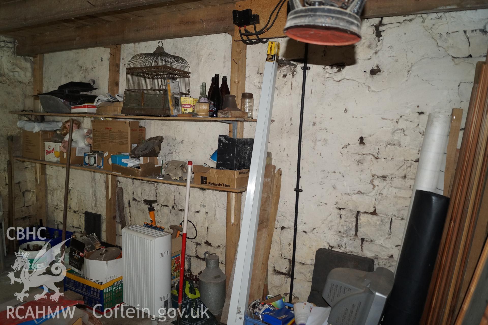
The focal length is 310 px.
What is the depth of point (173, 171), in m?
2.740
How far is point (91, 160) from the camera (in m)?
3.252
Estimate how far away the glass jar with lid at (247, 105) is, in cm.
251.2
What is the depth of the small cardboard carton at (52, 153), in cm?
353.7
